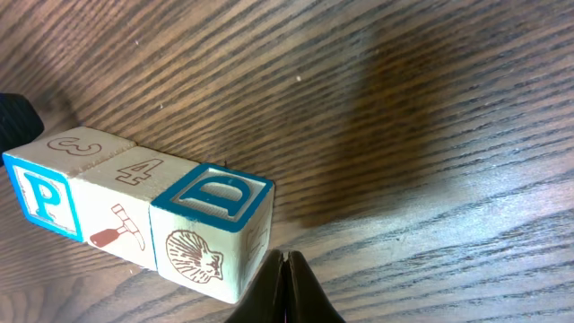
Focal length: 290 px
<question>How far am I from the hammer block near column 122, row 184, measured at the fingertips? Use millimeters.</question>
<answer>58 mm.</answer>
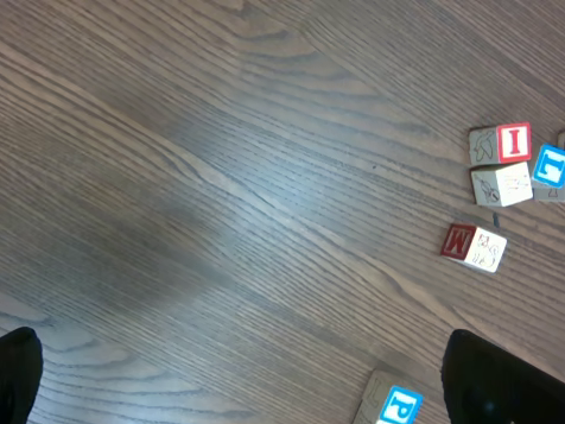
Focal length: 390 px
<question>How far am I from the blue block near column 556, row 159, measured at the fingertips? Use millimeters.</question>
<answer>347 mm.</answer>
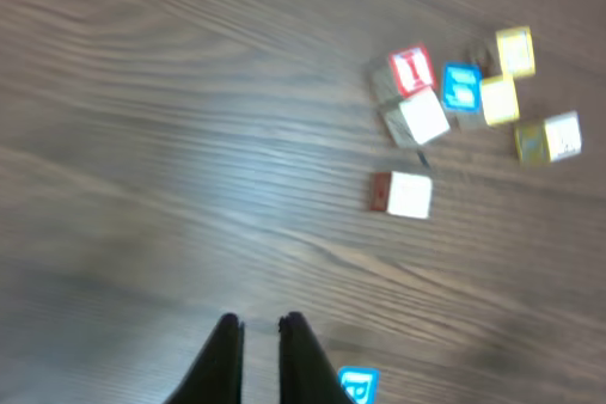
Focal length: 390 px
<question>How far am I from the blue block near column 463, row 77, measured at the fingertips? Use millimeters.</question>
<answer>266 mm.</answer>
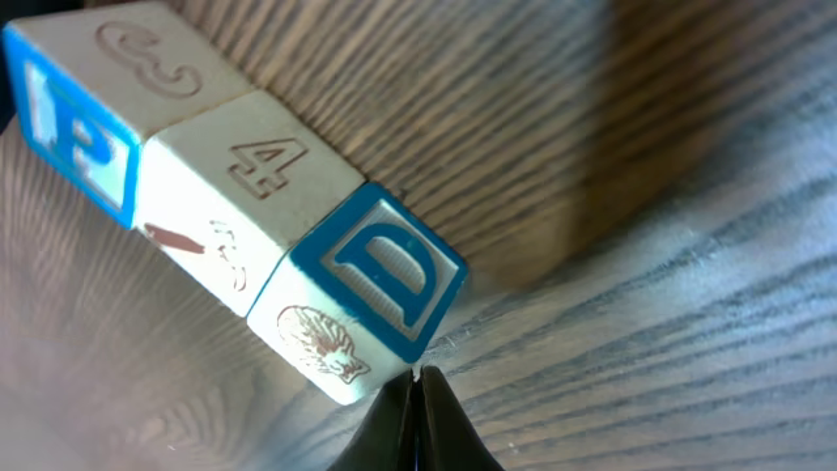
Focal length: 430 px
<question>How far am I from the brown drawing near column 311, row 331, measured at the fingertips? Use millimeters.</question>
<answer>28 mm.</answer>
